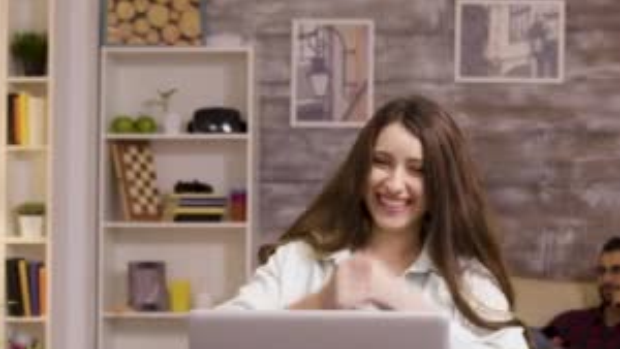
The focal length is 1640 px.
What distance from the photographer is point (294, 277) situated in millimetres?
3086

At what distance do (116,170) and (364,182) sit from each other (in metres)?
3.96

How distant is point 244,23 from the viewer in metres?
6.95

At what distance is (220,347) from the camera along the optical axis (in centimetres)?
243

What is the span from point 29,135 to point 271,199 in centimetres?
103

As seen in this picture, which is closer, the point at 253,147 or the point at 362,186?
the point at 362,186

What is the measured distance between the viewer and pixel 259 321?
2.41 metres

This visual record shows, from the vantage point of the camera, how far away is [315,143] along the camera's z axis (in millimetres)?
6877

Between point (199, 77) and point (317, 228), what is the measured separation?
395cm

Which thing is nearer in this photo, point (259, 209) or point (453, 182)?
point (453, 182)

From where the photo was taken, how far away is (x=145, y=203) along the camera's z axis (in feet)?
22.4

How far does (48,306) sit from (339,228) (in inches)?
144

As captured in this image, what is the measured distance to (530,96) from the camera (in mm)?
6742

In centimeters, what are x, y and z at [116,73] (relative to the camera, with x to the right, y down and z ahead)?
(-82, -43, 701)

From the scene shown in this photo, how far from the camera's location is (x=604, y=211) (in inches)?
263

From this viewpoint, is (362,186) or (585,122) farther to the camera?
(585,122)

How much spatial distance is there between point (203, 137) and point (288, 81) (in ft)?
1.54

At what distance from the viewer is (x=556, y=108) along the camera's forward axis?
6.72m

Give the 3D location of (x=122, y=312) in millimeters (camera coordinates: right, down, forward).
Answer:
(-760, 564, 6737)

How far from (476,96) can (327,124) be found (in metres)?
0.63

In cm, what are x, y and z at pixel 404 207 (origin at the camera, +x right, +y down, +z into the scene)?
(17, 6, 293)
